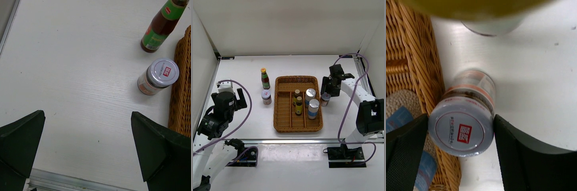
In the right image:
What's the range from the camera to the lid at x=461, y=131? Round it.
about 14cm

